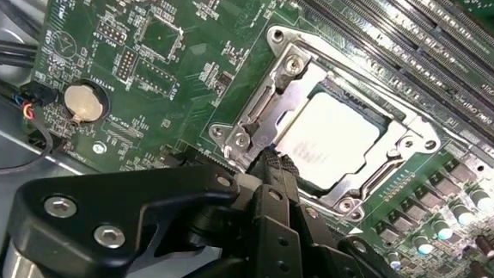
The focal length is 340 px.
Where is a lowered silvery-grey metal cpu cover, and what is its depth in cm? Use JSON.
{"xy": [277, 71], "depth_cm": 15.5}
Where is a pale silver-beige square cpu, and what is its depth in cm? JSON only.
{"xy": [332, 139], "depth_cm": 16.8}
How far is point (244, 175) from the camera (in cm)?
13.3
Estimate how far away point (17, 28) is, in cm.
17.6
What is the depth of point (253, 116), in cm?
16.7
